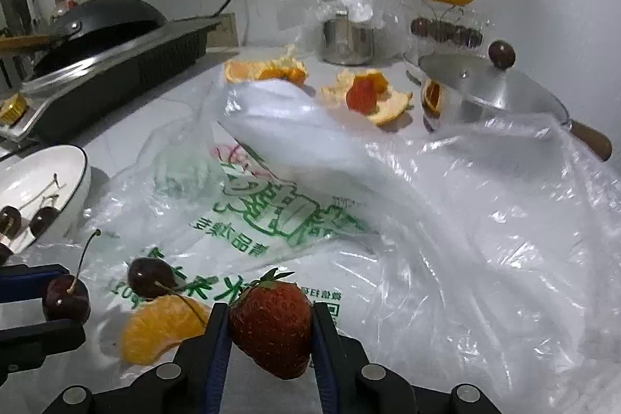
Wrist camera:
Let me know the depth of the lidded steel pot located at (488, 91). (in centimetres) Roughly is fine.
22 centimetres
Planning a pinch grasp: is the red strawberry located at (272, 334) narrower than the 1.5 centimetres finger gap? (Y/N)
N
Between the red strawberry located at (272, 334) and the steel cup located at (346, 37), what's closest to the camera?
The red strawberry
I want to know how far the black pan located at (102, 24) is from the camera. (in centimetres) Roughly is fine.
41 centimetres
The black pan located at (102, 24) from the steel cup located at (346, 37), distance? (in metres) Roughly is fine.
0.41 metres
